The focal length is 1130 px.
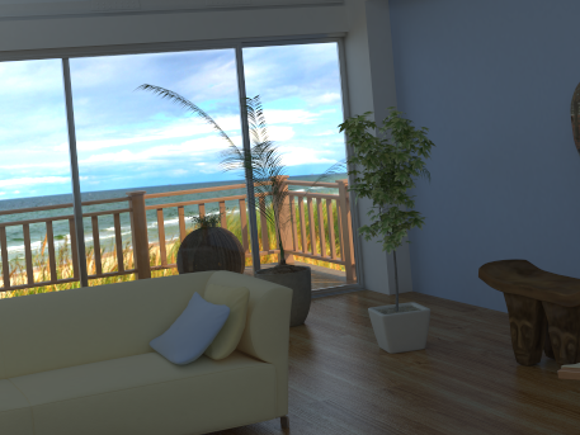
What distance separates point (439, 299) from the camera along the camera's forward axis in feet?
26.5

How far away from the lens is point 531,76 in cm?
684

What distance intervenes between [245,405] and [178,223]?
3277 mm

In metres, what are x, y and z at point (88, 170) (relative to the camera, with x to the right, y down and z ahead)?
(-1.41, -0.33, 7.88)

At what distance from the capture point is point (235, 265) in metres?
8.37

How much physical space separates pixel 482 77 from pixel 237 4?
200 cm

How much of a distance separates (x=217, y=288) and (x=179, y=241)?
9.42 feet

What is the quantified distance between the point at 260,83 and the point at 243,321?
12.0ft

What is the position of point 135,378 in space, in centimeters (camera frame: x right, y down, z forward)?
(-66, 69, 491)

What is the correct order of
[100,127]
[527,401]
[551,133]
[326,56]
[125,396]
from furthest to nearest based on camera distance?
[326,56], [100,127], [551,133], [527,401], [125,396]

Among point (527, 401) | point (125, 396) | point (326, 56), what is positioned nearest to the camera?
point (125, 396)

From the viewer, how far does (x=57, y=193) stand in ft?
25.6

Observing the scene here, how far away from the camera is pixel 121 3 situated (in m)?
7.88

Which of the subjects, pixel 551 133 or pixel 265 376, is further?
pixel 551 133

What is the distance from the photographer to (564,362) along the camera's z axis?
567cm

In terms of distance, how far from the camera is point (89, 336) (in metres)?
5.41

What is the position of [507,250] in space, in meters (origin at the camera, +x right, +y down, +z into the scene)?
(1.40, 0.21, 7.32)

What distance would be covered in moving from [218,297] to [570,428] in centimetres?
165

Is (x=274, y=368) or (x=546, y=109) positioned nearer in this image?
(x=274, y=368)

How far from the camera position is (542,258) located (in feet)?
22.9

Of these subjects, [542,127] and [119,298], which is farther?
[542,127]

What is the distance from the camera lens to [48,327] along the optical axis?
5.36m

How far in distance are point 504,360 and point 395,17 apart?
313 cm
